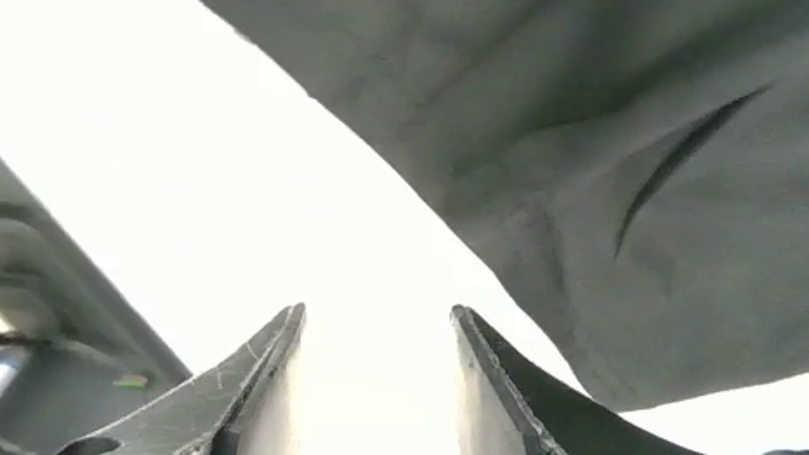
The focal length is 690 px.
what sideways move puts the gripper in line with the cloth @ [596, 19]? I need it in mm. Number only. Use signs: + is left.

-47

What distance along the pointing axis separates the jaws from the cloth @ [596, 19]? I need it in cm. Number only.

4.8

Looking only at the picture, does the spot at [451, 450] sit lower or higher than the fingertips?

lower

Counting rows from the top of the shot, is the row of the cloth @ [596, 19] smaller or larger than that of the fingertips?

smaller

